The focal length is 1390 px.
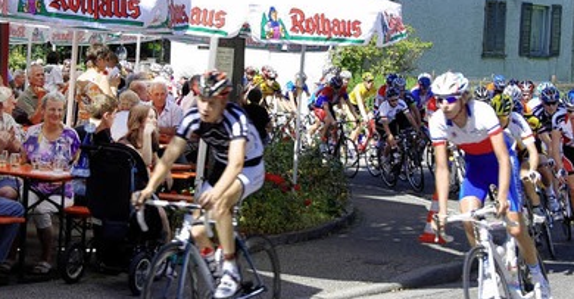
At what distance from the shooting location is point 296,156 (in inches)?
648

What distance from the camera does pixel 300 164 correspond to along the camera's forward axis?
1722 cm

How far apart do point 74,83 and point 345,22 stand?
366 cm

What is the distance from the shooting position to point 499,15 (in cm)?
4404

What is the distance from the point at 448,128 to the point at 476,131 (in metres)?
0.21

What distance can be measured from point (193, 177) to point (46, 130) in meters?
2.04

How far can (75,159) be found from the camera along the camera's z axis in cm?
1187

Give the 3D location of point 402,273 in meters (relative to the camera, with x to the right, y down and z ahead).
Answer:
(1.09, 1.16, 13.11)

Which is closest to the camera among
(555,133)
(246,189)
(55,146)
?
(246,189)

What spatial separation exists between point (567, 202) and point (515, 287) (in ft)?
19.3

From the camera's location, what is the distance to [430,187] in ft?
73.6

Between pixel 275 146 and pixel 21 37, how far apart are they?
971 centimetres

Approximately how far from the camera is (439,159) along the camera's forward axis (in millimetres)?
9816

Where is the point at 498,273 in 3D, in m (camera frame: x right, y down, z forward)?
(1.44, 0.84, 9.51)

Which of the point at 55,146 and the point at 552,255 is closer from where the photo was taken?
the point at 55,146

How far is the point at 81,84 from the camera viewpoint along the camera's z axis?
16.5 metres

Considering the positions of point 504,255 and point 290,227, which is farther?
point 290,227

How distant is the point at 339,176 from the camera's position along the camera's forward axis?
17.3 metres

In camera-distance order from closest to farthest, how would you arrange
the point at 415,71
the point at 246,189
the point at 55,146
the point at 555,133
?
1. the point at 246,189
2. the point at 55,146
3. the point at 555,133
4. the point at 415,71

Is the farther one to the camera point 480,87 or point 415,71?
point 415,71

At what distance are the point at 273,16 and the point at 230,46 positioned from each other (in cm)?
445

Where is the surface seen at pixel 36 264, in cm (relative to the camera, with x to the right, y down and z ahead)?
(-207, 95, 1153)

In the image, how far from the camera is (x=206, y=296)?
920cm
